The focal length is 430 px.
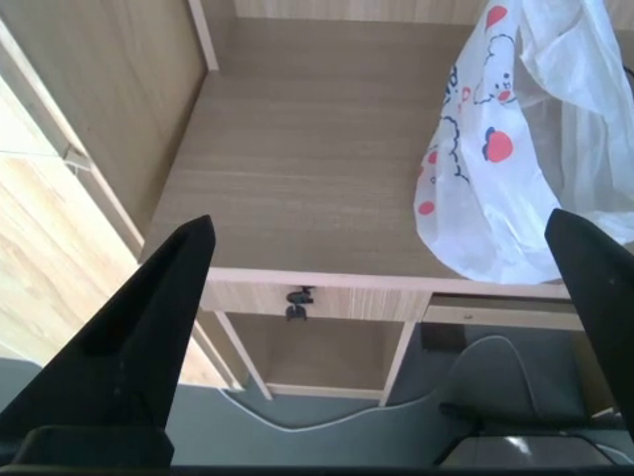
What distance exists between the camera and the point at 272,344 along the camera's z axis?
102.9 cm

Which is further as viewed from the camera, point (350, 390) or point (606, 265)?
point (350, 390)

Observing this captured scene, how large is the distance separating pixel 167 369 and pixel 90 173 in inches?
15.77

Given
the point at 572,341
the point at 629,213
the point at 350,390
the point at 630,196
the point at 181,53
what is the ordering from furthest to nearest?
1. the point at 572,341
2. the point at 350,390
3. the point at 181,53
4. the point at 630,196
5. the point at 629,213

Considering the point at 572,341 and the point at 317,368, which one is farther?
the point at 572,341

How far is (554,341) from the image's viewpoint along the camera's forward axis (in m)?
1.130

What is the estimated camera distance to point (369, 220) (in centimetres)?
49.0

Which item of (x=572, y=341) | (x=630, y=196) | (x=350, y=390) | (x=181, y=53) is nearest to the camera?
(x=630, y=196)

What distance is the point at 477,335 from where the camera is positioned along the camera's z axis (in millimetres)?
1160

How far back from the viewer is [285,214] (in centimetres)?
49.9

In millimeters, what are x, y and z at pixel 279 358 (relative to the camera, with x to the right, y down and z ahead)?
(-86, 281, 1016)

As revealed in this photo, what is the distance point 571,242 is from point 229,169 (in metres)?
0.472

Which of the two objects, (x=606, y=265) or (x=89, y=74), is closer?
(x=606, y=265)

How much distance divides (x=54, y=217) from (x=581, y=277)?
0.518 meters

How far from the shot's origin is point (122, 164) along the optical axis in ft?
1.568

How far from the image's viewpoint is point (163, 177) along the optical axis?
56.7 cm

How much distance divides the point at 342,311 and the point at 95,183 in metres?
0.316

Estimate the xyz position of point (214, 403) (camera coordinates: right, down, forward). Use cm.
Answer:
(-25.2, 41.1, 109.0)

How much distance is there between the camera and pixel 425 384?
1085 millimetres

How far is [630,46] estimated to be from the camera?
67.8 cm

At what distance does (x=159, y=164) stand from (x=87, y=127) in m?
0.135

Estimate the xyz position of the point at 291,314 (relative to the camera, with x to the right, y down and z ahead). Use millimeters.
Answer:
(-30, 91, 520)

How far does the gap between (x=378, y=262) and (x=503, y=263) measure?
125 millimetres
